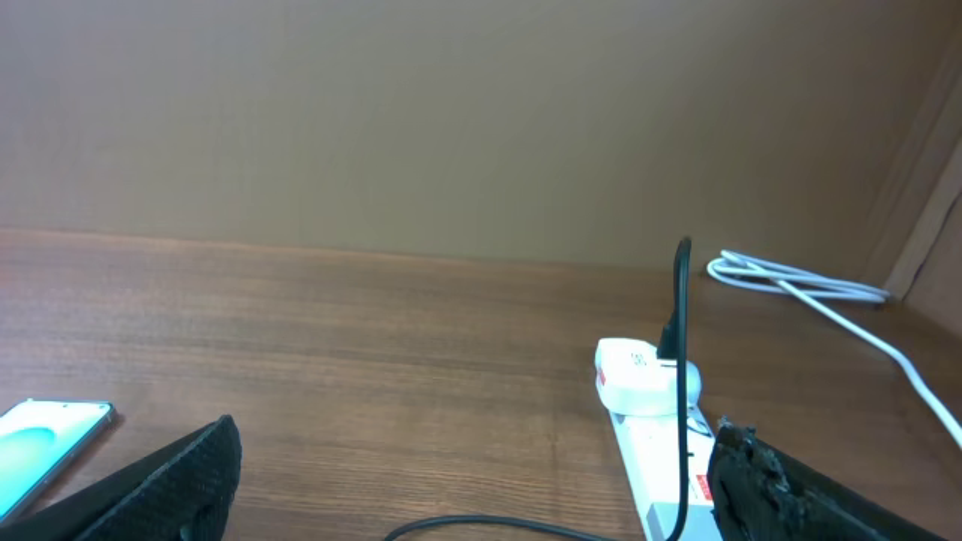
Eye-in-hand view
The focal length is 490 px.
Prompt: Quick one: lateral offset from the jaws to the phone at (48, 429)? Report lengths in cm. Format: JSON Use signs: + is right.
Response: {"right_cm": -28.8}

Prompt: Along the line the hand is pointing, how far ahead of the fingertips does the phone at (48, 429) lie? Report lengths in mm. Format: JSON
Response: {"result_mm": 176}

